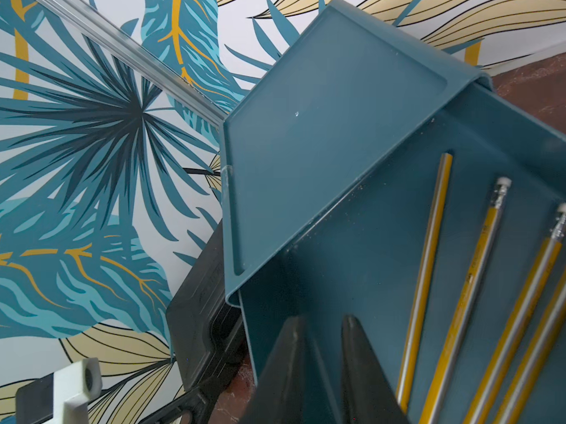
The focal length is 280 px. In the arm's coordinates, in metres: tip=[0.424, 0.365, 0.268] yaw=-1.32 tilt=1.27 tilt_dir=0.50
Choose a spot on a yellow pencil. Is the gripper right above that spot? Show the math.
Yellow pencil: at (442, 182)
Going straight down, the gripper lands at: (431, 371)
Offset right in the image ≈ 0.038 m
Offset up in the image ≈ 0.098 m
Image right, in the arm's axes = (cos(yaw), sin(yaw)) = (cos(-1.32), sin(-1.32)) = (0.248, -0.969)
Image up, in the arm's axes = (-sin(yaw), cos(yaw)) = (0.969, 0.248)
Move = offset right × image right + offset up × image up = 0.038 × (0.248, -0.969) + 0.098 × (0.969, 0.248) = (0.104, -0.013) m
Target = tip + move = (0.424, 0.365) + (0.104, -0.013) = (0.528, 0.352) m
Distance to move = √(0.104² + (-0.013)²) = 0.105 m
Lined up (within 0.02 m)? 0.105 ≥ 0.02, so no
